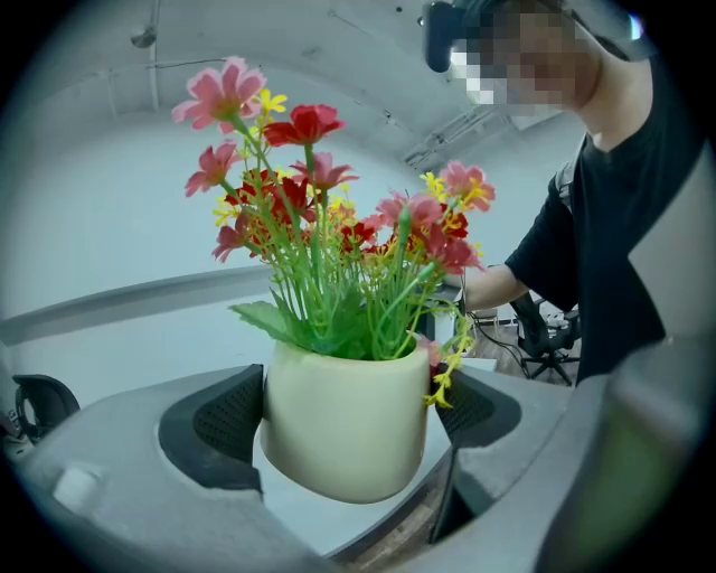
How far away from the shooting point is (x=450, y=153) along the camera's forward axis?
2.378m

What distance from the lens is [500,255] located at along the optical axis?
224.6 centimetres

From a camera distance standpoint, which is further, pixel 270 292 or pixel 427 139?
pixel 427 139

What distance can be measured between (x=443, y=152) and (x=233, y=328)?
3.785 metres

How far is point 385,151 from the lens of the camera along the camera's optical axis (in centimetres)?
212.8

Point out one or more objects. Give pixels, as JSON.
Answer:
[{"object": "pot", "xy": [336, 430]}]

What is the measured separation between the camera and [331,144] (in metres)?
1.510

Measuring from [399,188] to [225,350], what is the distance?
2.511 metres

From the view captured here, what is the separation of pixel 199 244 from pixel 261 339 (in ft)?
2.245

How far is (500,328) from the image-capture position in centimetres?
215.7

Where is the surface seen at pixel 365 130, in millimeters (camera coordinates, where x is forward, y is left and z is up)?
(1720, -138, 1946)

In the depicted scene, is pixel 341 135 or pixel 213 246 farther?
pixel 341 135

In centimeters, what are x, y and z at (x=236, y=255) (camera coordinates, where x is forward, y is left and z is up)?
(85.3, 68.0, 15.5)

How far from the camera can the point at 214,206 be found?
2.653 feet

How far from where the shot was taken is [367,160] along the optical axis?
1.801 meters

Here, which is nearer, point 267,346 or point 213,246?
point 213,246

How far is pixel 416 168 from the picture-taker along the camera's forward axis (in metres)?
2.644

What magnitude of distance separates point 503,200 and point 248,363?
3712 mm
